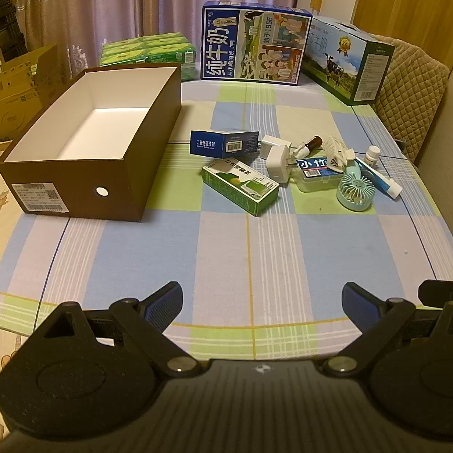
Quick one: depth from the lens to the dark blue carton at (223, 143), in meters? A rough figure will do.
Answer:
0.39
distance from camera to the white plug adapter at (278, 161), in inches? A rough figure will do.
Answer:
17
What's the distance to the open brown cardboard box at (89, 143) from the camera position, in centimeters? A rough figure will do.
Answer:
48
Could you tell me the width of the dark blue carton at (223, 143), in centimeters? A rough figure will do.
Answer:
4
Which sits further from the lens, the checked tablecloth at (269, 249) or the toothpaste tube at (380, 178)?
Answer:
toothpaste tube
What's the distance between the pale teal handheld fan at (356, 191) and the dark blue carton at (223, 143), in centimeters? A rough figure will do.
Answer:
22
